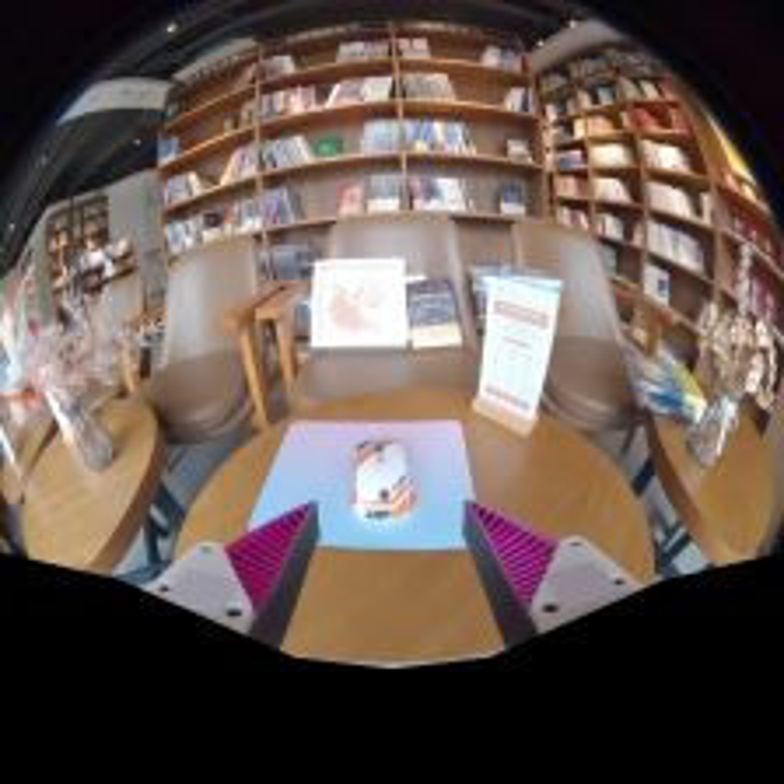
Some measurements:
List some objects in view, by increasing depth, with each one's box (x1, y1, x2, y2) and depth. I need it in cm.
white menu sign stand: [472, 276, 560, 434], 36.7 cm
pastel mouse pad: [248, 420, 472, 550], 40.1 cm
brown leather chair: [511, 217, 648, 430], 69.8 cm
brown leather chair: [130, 238, 259, 444], 75.8 cm
book: [406, 276, 462, 350], 89.8 cm
white framed picture: [312, 259, 410, 346], 91.2 cm
brown leather chair: [294, 214, 480, 410], 93.3 cm
book: [318, 136, 343, 158], 142.3 cm
book: [500, 182, 525, 214], 152.4 cm
book: [340, 186, 364, 214], 168.1 cm

